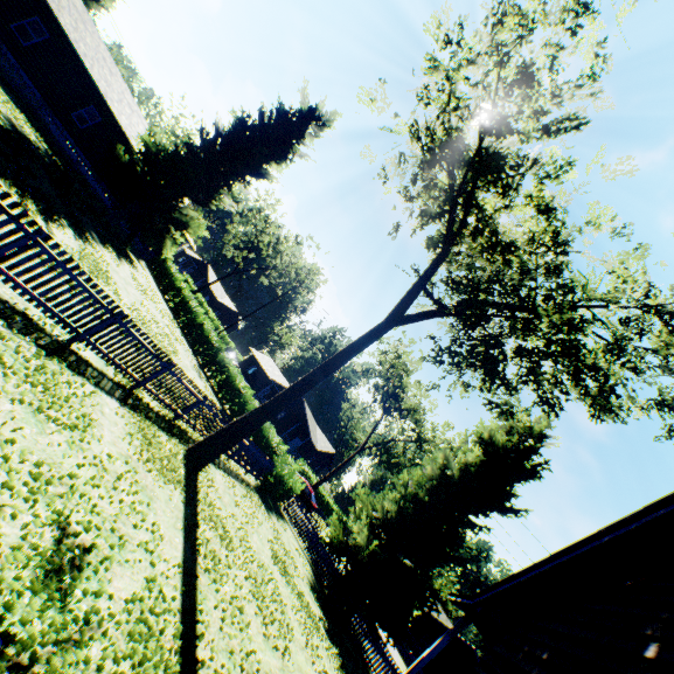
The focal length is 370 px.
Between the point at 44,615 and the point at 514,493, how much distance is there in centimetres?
2204

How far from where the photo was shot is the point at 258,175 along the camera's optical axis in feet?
99.7

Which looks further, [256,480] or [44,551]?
[256,480]

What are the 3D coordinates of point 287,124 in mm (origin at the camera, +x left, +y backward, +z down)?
(3951, -29302, -17063)

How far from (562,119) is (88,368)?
15060 millimetres

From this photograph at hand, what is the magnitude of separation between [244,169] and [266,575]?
2723 cm

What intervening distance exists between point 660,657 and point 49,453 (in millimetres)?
7533

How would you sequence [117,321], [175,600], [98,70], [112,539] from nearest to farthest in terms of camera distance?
[112,539], [175,600], [117,321], [98,70]

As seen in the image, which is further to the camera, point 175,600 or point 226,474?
point 226,474

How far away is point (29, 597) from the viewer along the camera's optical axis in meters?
3.95

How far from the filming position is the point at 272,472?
2072 centimetres

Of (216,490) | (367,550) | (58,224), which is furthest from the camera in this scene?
(367,550)

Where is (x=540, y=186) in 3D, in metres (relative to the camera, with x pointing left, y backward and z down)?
(-7.67, -14.08, -5.72)

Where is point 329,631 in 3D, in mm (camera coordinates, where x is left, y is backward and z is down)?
(305, -15756, 12046)

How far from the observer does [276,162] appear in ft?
99.6

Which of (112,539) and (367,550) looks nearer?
(112,539)

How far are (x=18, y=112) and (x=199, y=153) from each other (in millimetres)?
10296

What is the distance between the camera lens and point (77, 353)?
8567mm

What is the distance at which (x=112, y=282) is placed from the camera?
1660cm

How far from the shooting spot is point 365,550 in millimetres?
19125

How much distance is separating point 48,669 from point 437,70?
866 inches

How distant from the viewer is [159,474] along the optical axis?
8.88m

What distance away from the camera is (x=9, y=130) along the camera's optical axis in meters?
15.2
